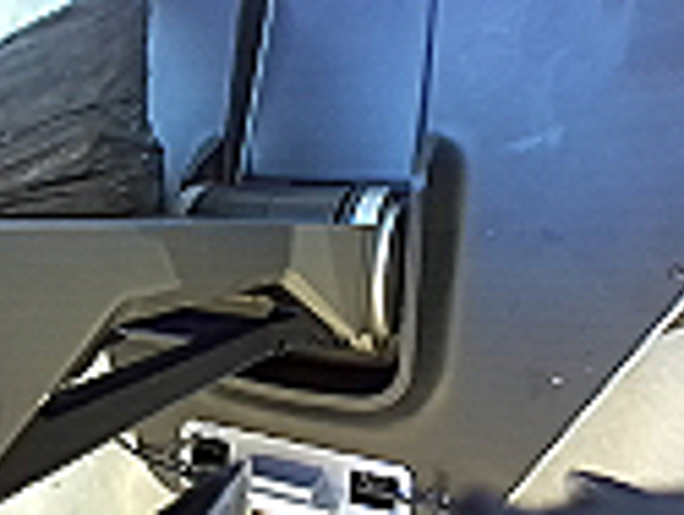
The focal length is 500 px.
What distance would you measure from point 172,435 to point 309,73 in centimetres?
38.4

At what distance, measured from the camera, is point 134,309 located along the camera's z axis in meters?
0.165

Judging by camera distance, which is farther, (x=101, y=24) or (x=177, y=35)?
(x=177, y=35)

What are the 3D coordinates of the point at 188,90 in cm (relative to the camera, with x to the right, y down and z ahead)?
(-15.3, -16.7, 49.3)

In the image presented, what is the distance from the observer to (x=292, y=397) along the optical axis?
0.456 metres

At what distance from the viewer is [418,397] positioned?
38.9 cm

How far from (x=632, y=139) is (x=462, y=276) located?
0.521 ft

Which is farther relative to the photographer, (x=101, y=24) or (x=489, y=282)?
(x=489, y=282)

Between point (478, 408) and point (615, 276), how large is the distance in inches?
5.44

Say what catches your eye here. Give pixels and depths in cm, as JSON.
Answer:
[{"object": "dark wrinkled material", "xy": [19, 123], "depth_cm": 20.1}]

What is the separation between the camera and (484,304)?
38.1 centimetres

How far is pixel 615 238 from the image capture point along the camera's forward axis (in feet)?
1.183

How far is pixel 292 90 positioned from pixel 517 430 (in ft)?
1.194

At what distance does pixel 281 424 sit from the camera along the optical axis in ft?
1.550

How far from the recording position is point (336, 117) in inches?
18.45

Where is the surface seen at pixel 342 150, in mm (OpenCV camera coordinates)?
(0, -99, 461)

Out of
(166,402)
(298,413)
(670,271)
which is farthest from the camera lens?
(298,413)

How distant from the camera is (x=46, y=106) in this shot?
0.207 meters
